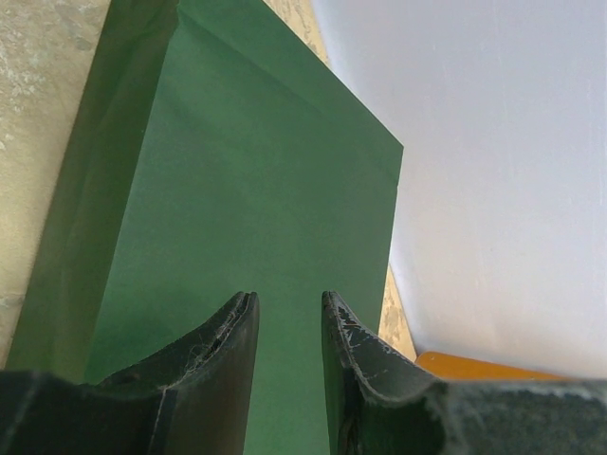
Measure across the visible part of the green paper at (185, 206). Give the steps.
True size ≈ 23.5 cm
Edge pixels: (61, 169), (385, 266)
Apparent size = √((385 - 61)² + (266 - 169)²) = 338 px
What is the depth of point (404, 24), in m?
0.390
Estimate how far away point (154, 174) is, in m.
0.174
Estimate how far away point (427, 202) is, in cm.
48.8
